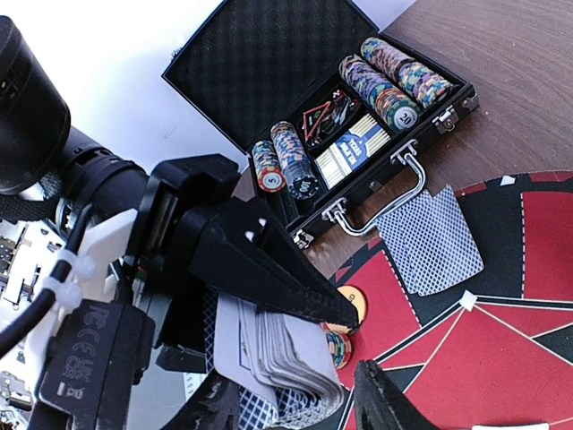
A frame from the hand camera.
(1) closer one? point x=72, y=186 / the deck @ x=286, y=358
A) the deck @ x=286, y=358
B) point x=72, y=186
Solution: A)
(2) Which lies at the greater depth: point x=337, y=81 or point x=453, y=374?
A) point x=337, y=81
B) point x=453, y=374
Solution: A)
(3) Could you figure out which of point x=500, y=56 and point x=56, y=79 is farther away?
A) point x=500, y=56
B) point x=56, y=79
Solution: B)
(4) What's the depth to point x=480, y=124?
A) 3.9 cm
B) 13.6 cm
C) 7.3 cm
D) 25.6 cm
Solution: D)
